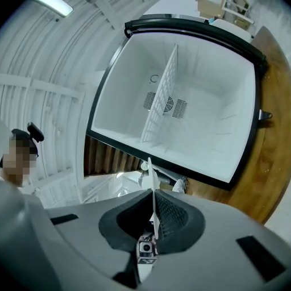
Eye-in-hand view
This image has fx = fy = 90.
Query: If I drew a straight line from the spot at (76, 122) to the spot at (80, 165), how long would it be?
a) 1.2 m
b) 0.7 m
Result: a
Query: How far apart, point to point, are the spot at (84, 198) and the spot at (76, 133)?
a) 1.7 m
b) 2.4 m
Result: b
Query: how far away is the spot at (81, 166) from the spot at (95, 163)
a) 1.2 m
b) 2.7 m
c) 0.3 m
d) 0.6 m
Result: d
Query: Can you tell me which is farther away, the spot at (80, 165) or the spot at (95, 163)?
a) the spot at (80, 165)
b) the spot at (95, 163)
Result: b
Query: The spot at (76, 122) — depth?
a) 1.7 m
b) 3.3 m
c) 6.5 m
d) 12.4 m
Result: a
